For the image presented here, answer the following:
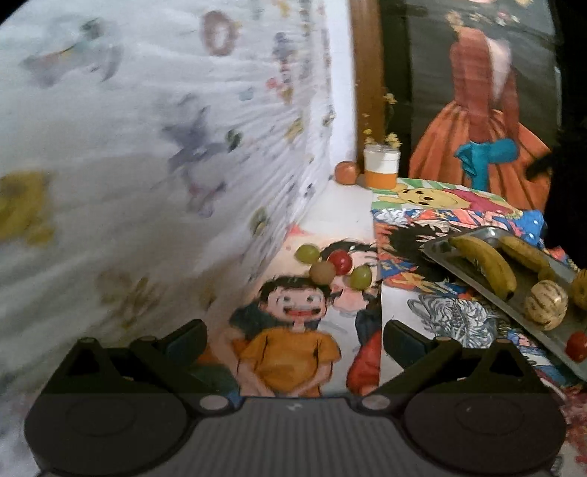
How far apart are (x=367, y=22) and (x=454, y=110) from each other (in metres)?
0.41

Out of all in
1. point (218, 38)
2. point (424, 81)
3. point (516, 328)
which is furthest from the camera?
point (424, 81)

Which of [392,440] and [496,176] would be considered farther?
[496,176]

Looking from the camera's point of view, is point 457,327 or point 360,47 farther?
point 360,47

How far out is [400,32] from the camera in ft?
2.19

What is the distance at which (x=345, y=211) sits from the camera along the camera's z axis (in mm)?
498

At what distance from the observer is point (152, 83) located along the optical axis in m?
0.10

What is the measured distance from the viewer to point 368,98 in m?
0.62

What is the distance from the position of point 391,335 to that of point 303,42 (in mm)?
341

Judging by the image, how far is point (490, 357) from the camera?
0.07m

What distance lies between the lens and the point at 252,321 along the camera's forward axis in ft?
0.77

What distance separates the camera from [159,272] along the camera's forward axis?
0.13 metres

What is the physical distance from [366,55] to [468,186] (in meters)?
0.56

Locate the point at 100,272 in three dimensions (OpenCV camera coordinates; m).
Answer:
(-0.081, 0.013, 0.094)

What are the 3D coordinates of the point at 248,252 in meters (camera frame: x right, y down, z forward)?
(-0.034, 0.010, 0.210)

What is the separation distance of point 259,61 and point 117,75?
0.14 meters

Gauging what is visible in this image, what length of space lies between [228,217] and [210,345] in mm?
104

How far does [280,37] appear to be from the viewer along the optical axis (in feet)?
0.73

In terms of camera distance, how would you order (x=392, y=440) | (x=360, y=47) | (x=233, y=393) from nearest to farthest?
(x=392, y=440), (x=233, y=393), (x=360, y=47)

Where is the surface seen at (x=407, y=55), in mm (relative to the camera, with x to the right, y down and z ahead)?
(365, -599, 697)

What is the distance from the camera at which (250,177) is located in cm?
20.8

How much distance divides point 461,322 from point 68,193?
0.30 m

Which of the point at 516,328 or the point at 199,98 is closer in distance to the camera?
the point at 199,98
